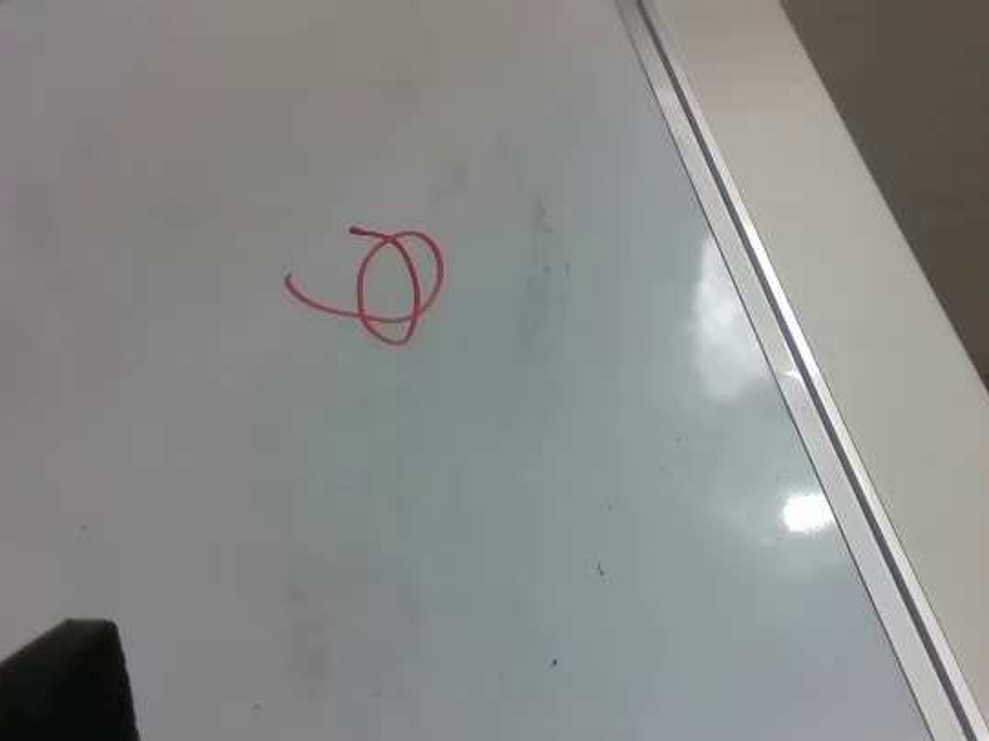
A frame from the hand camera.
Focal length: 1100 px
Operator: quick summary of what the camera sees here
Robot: A glossy white surface like a whiteboard with a looping red scribble, a few dark specks, a metallic edge strip on the right and a dark object in the bottom-left corner.
Operator: Distance the end effector must still advance to draw even with the point at (380, 281)?
Robot: 37.3 centimetres
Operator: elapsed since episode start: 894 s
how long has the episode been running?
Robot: 894 s
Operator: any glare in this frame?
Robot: Yes, there's a bright reflection on the glossy surface near the right side.
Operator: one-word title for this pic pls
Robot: Scribble
